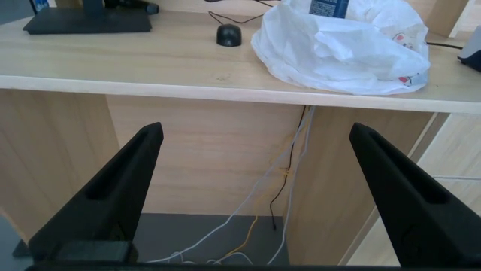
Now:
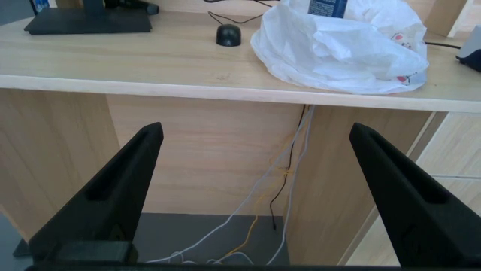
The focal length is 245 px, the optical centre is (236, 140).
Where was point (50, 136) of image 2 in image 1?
[50, 136]
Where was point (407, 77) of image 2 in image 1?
[409, 78]
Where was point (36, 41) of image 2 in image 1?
[35, 40]
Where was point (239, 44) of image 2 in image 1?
[239, 44]
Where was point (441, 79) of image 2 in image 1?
[443, 80]
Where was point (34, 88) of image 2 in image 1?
[33, 88]
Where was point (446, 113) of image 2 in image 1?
[448, 114]
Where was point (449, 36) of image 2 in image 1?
[451, 36]
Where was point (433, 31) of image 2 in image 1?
[434, 32]
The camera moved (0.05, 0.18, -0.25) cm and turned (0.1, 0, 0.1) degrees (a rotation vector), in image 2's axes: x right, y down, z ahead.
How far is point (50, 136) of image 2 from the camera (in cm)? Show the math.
Same point in image 1: (50, 136)
Lens distortion: small
Corrected for the turn = (50, 136) rotated by (-0.1, 0, -0.1) degrees = (50, 137)
Shift in y = 137 - 136 = 1 px, too small to triangulate
Estimated depth ≈ 58.9 cm
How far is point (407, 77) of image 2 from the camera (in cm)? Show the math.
Same point in image 1: (409, 78)
Lens distortion: too large to triangulate
Estimated depth ≈ 32.1 cm
